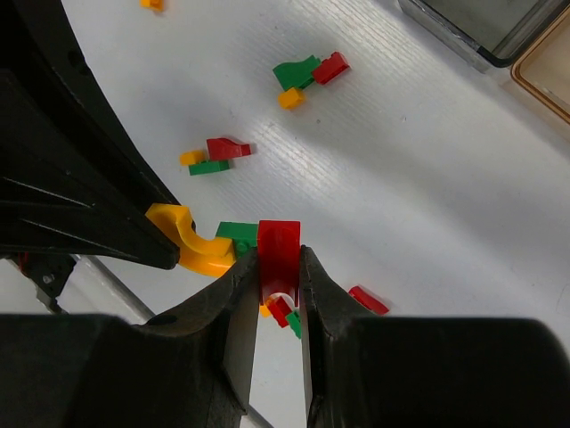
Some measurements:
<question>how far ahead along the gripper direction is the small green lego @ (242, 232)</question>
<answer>0.3 inches</answer>
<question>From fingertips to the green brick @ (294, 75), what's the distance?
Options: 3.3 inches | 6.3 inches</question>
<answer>6.3 inches</answer>
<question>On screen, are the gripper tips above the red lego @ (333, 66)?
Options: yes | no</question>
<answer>no</answer>
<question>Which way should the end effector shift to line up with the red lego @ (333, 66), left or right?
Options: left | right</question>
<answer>right</answer>
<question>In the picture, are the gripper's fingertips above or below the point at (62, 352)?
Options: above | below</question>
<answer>above</answer>
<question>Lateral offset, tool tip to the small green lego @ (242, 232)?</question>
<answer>0.6 inches left</answer>
